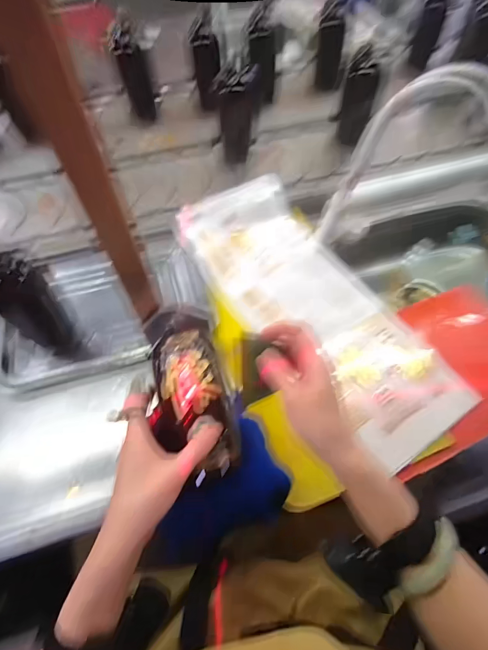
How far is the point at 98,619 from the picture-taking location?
0.279 meters

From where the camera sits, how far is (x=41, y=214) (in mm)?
721

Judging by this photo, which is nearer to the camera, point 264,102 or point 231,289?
point 231,289

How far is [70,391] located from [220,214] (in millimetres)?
418

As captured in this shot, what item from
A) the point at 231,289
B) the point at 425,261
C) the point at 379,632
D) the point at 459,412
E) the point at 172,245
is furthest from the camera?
the point at 425,261

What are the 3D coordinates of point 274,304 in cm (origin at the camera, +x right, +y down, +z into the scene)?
(5.2, -3.5, 57.5)

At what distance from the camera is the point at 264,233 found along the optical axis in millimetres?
668

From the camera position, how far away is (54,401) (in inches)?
19.61

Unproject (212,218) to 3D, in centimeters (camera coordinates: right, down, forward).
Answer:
(-6.2, -20.9, 67.4)

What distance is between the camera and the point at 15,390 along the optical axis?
51.1 cm

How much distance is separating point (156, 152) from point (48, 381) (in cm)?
57.3

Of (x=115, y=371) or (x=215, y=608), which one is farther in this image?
(x=115, y=371)

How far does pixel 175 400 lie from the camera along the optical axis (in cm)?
37.1

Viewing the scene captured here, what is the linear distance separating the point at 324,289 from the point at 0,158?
0.837 m

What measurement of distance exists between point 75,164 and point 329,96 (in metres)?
0.836

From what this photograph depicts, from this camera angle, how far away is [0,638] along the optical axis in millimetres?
567

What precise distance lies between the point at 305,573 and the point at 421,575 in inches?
6.27

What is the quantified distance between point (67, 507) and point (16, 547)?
61 mm

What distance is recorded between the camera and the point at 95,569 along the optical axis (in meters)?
0.286

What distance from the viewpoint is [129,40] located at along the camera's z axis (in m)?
0.737

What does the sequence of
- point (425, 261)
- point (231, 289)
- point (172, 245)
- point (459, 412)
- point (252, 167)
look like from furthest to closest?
point (425, 261) → point (252, 167) → point (172, 245) → point (231, 289) → point (459, 412)

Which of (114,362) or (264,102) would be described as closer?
(114,362)

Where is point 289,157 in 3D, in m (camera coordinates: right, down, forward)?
(0.103, -0.380, 0.774)
